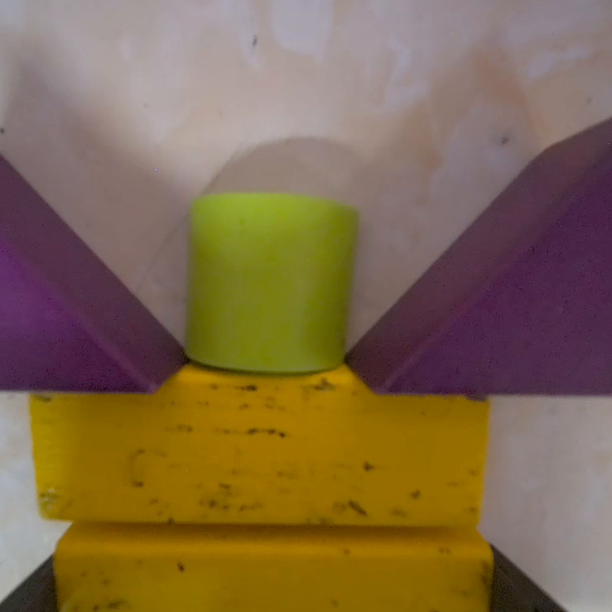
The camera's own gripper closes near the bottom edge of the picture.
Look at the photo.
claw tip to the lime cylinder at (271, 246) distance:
7.2 cm
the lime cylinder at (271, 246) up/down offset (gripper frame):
7.1 cm up
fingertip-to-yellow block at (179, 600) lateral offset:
1.6 cm left
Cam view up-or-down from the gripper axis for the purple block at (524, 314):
up
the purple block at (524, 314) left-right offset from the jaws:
4.0 cm right
